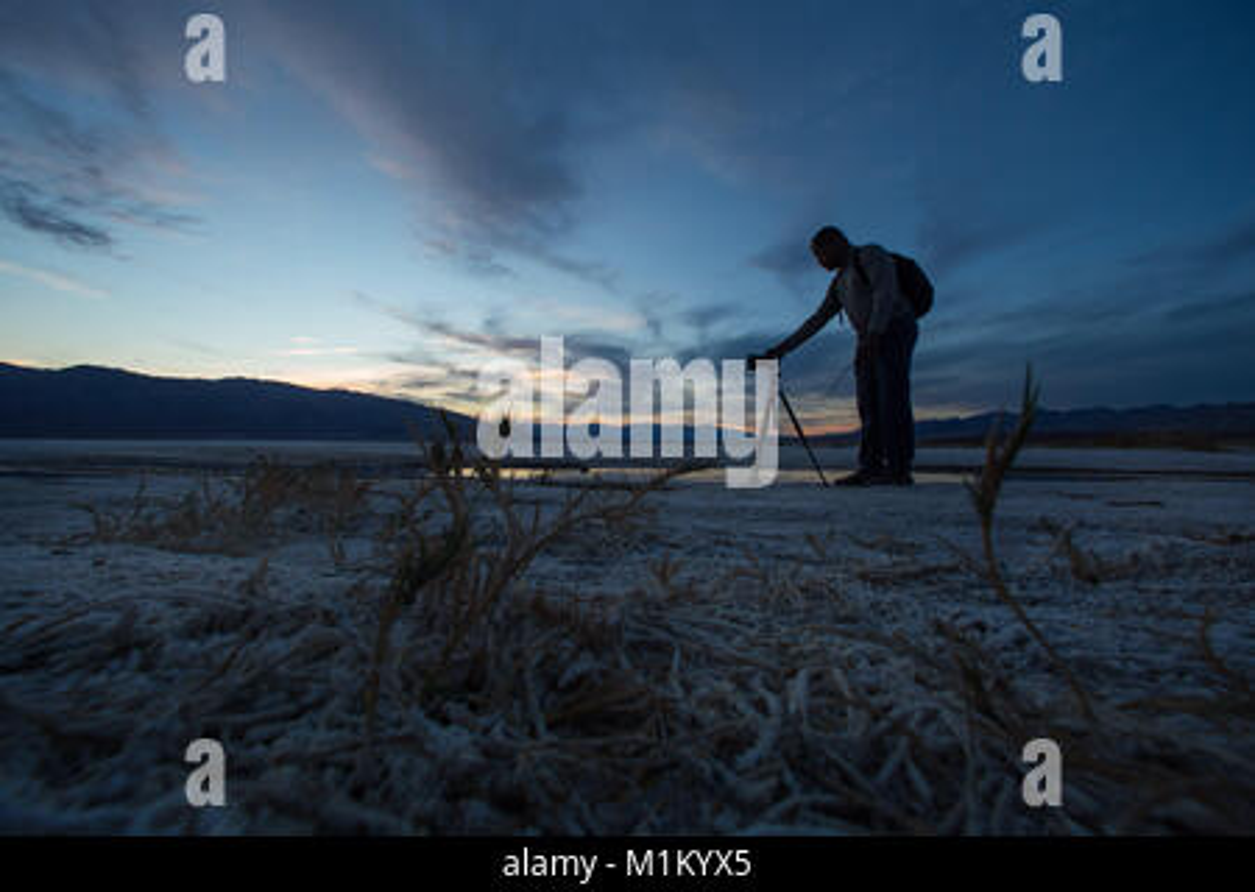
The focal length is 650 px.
Length of the silhouetted man (longest side)? I need it in m. A rough figure will do. Answer: 1.7
Edge to edge, how wide is the dark trousers? I need it in m. A rough figure will do. Answer: 0.3
how long is the dark trousers actually, not in the image
I need it in m. A rough figure will do. Answer: 1.0
